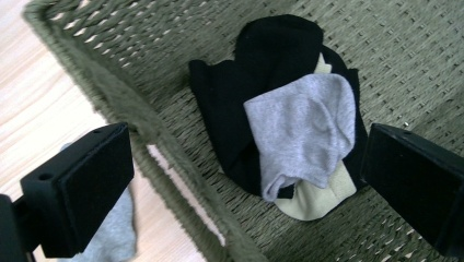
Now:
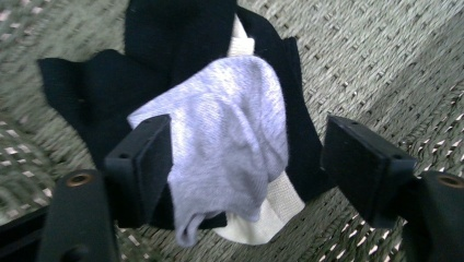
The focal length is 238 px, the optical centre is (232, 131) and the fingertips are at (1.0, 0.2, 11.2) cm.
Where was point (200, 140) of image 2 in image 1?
[291, 125]
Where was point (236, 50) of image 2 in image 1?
[318, 71]
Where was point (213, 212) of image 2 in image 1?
[292, 178]
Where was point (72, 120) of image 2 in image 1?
[205, 100]
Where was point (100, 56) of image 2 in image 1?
[222, 63]
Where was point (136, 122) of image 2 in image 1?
[249, 108]
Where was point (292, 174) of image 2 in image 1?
[349, 164]
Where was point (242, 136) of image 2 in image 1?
[324, 123]
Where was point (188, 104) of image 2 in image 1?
[286, 100]
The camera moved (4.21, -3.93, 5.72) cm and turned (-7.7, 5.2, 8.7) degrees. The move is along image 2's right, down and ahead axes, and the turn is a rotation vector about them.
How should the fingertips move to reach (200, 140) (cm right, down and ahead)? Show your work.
Match in image 1: (291, 125)
Lens distortion: small
Without the rotation = (291, 125) rotated by (7.7, -5.2, -8.7) degrees = (265, 86)
Shift in x = 265 - 200 = 65 px
Pixels from centre = 265 - 232 = 33 px
Depth = (focal length · move right - pixels from centre · move ahead) / shift = (238 · 4.21 - 33 · 5.72) / 65 = (1001.98 - 188.76) / 65 = 813.22 / 65 = 12.5 cm
Right of the camera = (x - centre x) · depth / focal length = (200 - 232) · 12.5 / 238 = -1.7 cm
Down from the camera = (y - centre y) · depth / focal length = (140 - 131) · 12.5 / 238 = 0.5 cm
From the fingertips = (right, down, depth) - fingertips = (-1.7, 0.5, 12.5) - (1.0, 0.2, 11.2) = (-2.7, 0.3, 1.3) cm
Between the fingers? maybe
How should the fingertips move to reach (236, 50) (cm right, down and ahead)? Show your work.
Match in image 1: (318, 71)
Lens distortion: small
Without the rotation = (318, 71) rotated by (7.7, -5.2, -8.7) degrees = (285, 27)
Shift in x = 285 - 236 = 49 px
Pixels from centre = 285 - 232 = 53 px
Depth = (focal length · move right - pixels from centre · move ahead) / shift = (238 · 4.21 - 53 · 5.72) / 49 = (1001.98 - 303.16) / 49 = 698.82 / 49 = 14.3 cm
Right of the camera = (x - centre x) · depth / focal length = (236 - 232) · 14.3 / 238 = 0.2 cm
Down from the camera = (y - centre y) · depth / focal length = (50 - 131) · 14.3 / 238 = -4.9 cm
From the fingertips = (right, down, depth) - fingertips = (0.2, -4.9, 14.3) - (1.0, 0.2, 11.2) = (-0.8, -5.1, 3.1) cm
Between the fingers? no
